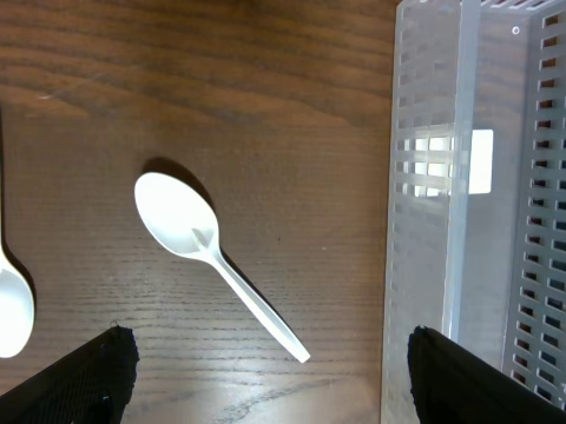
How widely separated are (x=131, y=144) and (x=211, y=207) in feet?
0.205

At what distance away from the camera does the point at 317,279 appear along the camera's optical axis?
0.269 meters

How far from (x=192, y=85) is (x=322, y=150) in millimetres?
92

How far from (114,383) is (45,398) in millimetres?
27

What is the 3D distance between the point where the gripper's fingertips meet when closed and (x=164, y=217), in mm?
155

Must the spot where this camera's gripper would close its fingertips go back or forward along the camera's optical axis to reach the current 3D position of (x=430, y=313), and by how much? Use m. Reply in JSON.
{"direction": "forward", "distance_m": 0.125}

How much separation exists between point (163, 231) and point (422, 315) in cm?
16.3

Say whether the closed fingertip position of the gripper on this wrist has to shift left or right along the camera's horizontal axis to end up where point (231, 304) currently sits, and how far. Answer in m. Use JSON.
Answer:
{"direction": "left", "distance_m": 0.030}

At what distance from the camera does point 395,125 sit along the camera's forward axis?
0.255m

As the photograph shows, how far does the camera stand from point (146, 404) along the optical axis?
25.6 centimetres

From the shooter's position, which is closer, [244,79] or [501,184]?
[244,79]

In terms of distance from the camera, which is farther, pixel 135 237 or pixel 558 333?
pixel 558 333

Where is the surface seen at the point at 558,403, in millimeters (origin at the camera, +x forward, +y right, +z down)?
(266, 188, 131)

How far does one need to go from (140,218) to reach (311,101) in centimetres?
13.2

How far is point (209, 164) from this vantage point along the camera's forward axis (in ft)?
0.791

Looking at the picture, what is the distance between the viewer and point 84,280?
23.5 cm

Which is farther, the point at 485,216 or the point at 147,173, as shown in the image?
the point at 485,216

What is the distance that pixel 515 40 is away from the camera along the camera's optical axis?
0.894 feet

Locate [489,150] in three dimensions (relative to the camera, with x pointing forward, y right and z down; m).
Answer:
(0.282, 0.149, -0.045)

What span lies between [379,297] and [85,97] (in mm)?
235

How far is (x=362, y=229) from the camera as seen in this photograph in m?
0.270

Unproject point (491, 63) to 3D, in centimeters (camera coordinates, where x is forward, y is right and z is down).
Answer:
(27.2, 14.5, -10.4)

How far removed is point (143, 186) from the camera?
0.225 metres

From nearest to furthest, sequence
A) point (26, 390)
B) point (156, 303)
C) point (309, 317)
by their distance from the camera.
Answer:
1. point (26, 390)
2. point (156, 303)
3. point (309, 317)

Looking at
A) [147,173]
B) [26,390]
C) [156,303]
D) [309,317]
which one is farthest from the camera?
[309,317]

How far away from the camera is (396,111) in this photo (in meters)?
0.252

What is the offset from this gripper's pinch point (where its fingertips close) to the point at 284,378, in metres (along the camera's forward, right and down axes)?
(0.180, 0.006, 0.086)
